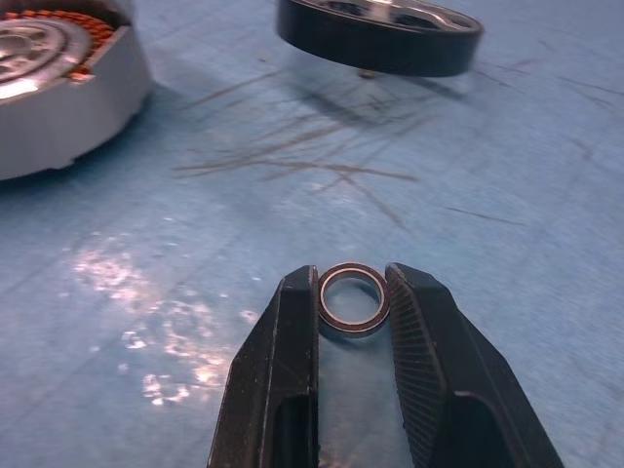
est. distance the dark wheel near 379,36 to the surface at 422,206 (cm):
6
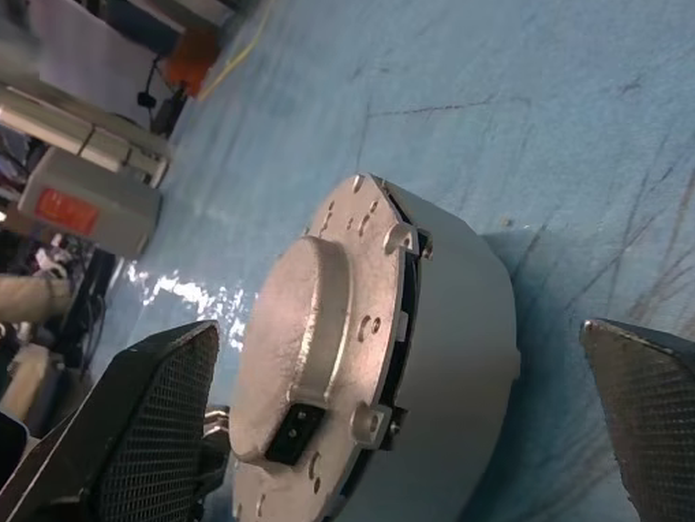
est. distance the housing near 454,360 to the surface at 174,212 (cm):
61
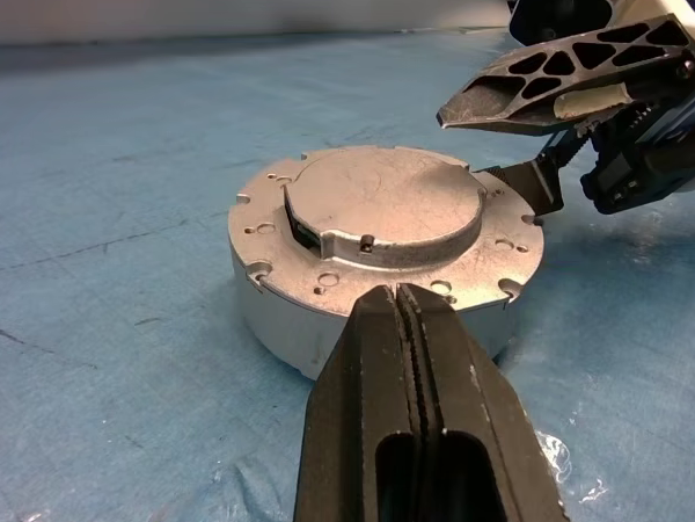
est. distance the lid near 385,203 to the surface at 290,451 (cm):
7
